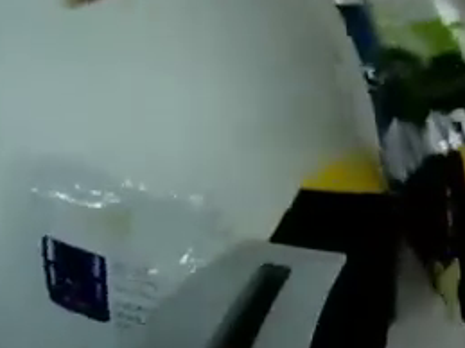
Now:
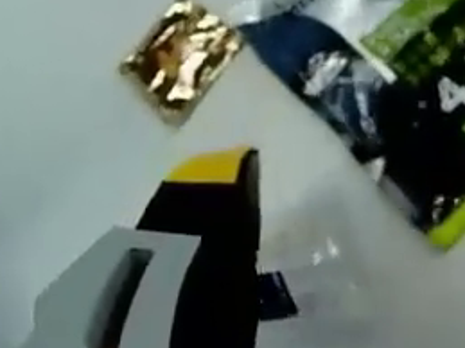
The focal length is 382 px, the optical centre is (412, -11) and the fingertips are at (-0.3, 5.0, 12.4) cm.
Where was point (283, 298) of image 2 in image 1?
[97, 293]
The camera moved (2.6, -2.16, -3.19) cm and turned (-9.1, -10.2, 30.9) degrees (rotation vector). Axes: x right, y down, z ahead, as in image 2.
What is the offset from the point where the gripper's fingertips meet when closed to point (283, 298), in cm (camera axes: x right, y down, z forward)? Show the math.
In image 1: (97, 293)
Lens distortion: significant, but it mostly cancels in the depth
Without the rotation = (97, 293) rotated by (9.1, 10.2, -30.9) degrees = (364, 265)
Disparity in x = 364 - 283 = 81 px
Pixels from centre = 364 - 412 = -48 px
Depth = (focal length · move right - pixels from centre · move ahead) / disparity = (382 · 2.6 - (-48) · (-3.19)) / 81 = (993.2 - 153.12) / 81 = 840.08 / 81 = 10.4 cm
Right of the camera ≈ -5.0 cm
Down from the camera ≈ 11.8 cm
From the fingertips = (right, down, depth) - fingertips = (-5.0, 11.8, 10.4) - (-0.3, 5.0, 12.4) = (-4.7, 6.8, -2.0) cm
Between the fingers? no
